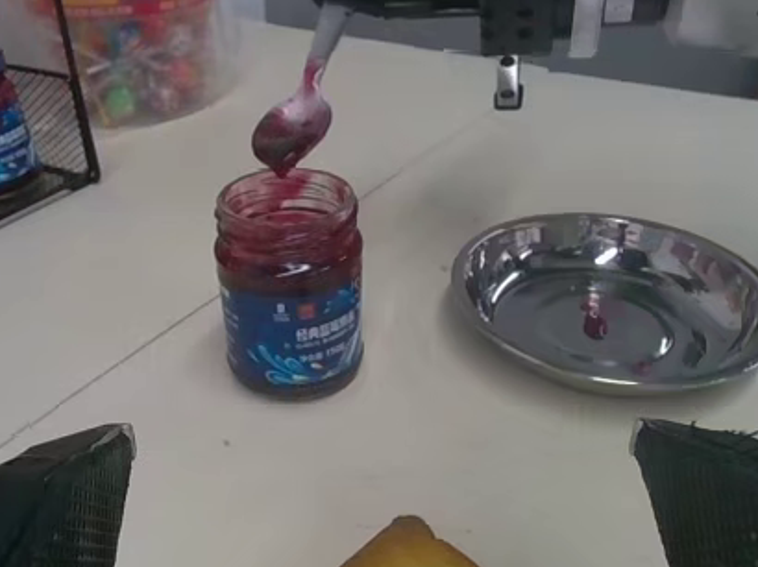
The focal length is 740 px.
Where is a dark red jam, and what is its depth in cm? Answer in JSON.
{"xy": [291, 239], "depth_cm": 26.0}
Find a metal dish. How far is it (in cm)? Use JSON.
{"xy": [611, 303], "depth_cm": 34.8}
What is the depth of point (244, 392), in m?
0.314
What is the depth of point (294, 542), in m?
0.249
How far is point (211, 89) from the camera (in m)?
0.611
